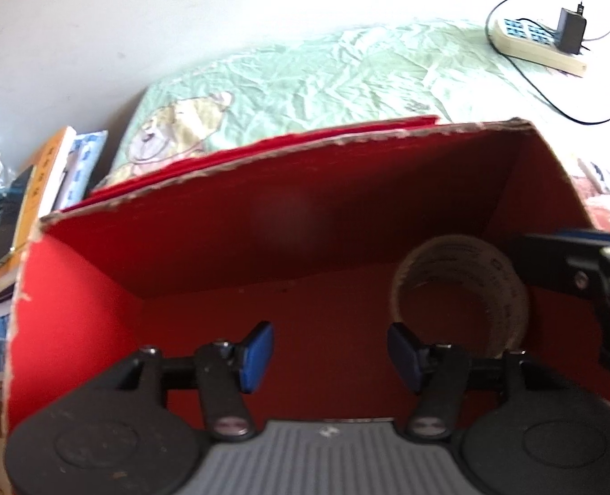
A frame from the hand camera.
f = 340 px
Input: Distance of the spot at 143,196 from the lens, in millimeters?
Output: Somewhere near 155 millimeters.
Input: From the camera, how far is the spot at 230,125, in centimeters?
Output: Estimated at 37.1 centimeters.
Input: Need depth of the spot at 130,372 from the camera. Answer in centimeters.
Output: 8.2 centimeters, roughly.
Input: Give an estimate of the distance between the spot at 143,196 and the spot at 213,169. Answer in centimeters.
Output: Around 4.2 centimeters.
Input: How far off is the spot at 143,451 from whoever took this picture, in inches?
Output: Estimated at 1.9 inches.
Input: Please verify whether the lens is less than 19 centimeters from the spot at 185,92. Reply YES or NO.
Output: NO
